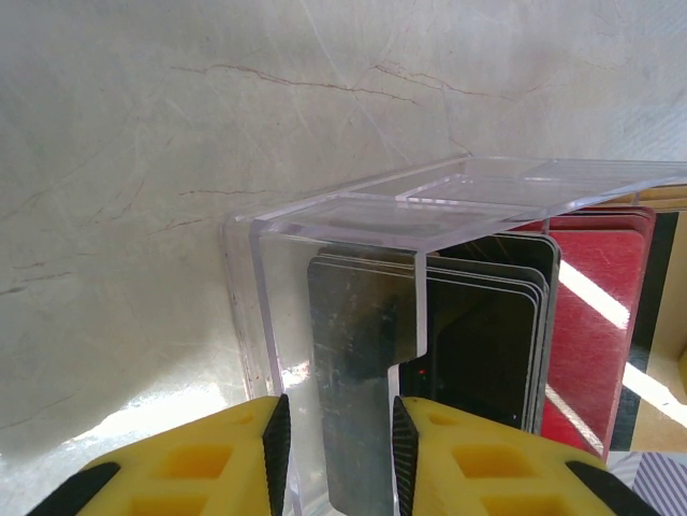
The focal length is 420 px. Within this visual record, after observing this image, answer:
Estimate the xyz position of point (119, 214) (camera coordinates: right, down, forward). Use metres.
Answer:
(-0.044, -0.009, 0.085)

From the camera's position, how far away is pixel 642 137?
9.88 inches

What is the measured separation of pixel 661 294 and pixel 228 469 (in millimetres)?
128

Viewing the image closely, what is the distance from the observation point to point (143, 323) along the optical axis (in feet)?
0.305

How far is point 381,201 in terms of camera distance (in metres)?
0.117

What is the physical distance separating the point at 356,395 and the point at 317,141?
0.214 ft

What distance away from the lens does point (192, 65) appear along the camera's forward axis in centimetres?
8.6

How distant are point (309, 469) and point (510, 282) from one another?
0.094 m

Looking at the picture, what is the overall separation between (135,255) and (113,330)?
0.017 metres

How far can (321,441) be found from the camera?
137 mm

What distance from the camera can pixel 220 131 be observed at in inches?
3.68

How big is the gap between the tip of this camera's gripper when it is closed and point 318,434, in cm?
4.8

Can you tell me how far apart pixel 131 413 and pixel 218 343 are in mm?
25

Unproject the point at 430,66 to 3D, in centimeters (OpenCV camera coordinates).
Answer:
(2.9, -5.9, 12.8)

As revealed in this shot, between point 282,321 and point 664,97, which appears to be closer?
point 282,321

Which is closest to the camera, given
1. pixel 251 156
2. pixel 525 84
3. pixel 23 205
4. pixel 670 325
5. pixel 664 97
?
pixel 23 205

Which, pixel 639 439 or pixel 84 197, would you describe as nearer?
pixel 84 197

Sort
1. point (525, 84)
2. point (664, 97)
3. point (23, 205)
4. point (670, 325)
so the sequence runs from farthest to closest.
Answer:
point (664, 97) → point (525, 84) → point (670, 325) → point (23, 205)

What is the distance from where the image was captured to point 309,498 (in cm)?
14.1

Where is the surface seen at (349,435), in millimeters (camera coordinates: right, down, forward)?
(3, 47, 112)

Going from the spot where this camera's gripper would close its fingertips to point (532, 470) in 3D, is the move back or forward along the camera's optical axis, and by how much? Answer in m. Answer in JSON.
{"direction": "back", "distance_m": 0.032}

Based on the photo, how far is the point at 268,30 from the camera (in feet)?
0.311

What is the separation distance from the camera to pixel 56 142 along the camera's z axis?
75 mm

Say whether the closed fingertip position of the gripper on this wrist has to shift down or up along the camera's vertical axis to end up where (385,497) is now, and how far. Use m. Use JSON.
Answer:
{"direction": "down", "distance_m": 0.026}

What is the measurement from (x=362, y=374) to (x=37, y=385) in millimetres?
68

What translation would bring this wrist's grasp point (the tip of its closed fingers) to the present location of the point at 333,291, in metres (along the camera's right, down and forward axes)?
(-0.002, -0.027, 0.009)

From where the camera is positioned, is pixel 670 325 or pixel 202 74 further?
pixel 670 325
